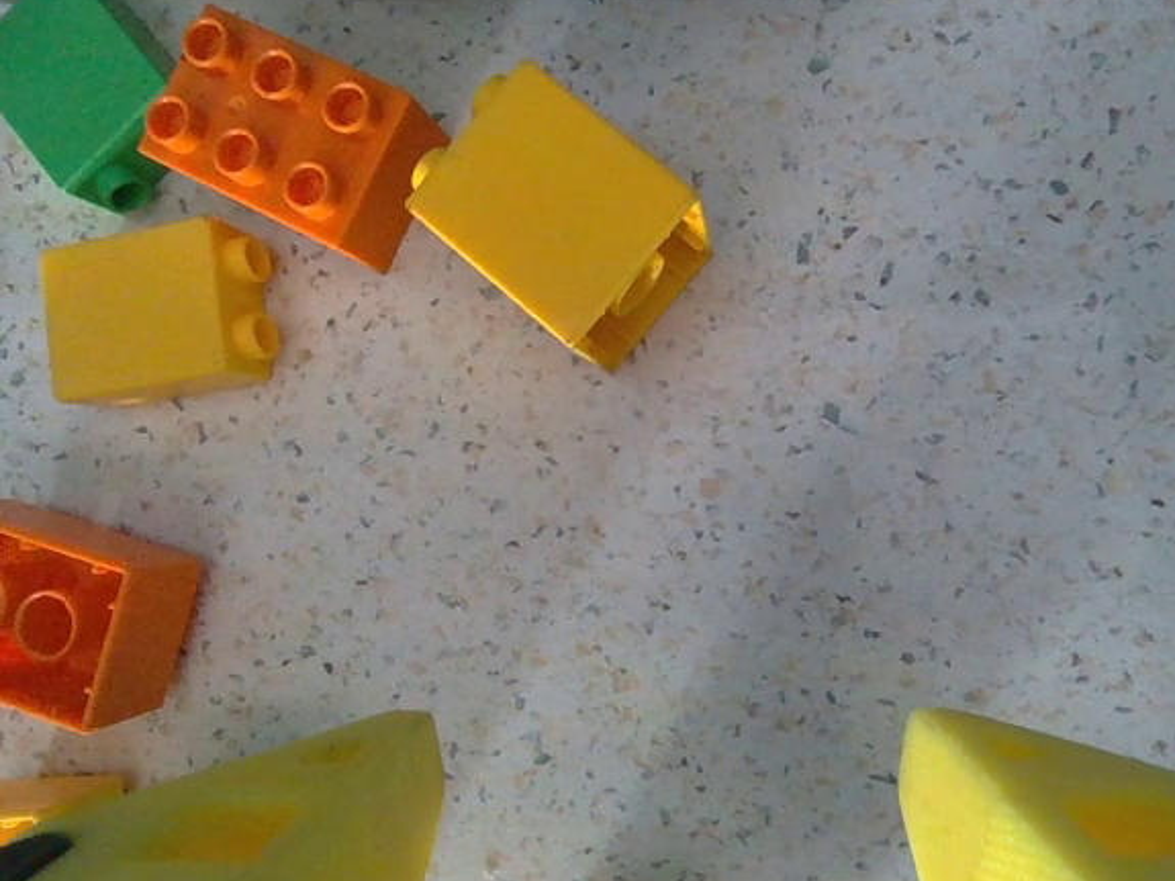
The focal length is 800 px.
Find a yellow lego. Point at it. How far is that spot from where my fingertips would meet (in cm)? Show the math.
Where the fingertips would meet: at (668, 751), depth ≈ 9.3 cm
Yellow lego: at (562, 209), depth ≈ 12.8 cm
Ahead = object depth − fingertip depth = 12.8 − 9.3 = 3.5 cm
Right of the fingertips ≈ -1.6 cm
Down from the fingertips ≈ -7.4 cm
Straight-line distance = √(ahead² + right² + down²) = √(3.5² + (-1.6)² + (-7.4)²) = 8.3 cm
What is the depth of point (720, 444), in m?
0.154
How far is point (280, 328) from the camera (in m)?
0.168
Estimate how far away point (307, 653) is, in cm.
16.4
